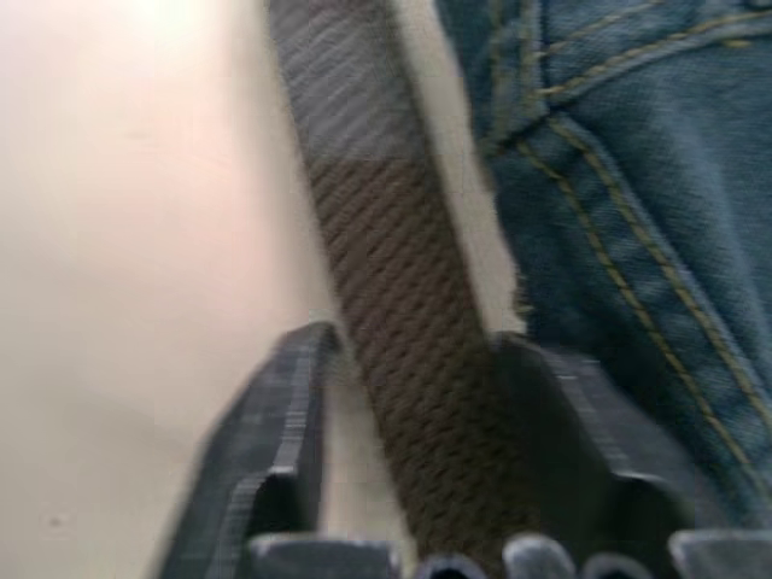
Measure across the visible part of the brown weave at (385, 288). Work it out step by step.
True size ≈ 2.6 cm
Edges: (340, 302), (466, 266)
Apparent size = sqrt((466 - 340)^2 + (302 - 266)^2) = 131 px
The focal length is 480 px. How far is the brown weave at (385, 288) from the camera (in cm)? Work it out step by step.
Depth = focal length * true size / apparent size = 480 * 2.6 / 131 = 9.5 cm
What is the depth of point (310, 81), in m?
0.100
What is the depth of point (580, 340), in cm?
9.2
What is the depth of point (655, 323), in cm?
7.7
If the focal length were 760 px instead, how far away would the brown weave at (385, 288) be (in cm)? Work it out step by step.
Depth = focal length * true size / apparent size = 760 * 2.6 / 131 = 15.1 cm
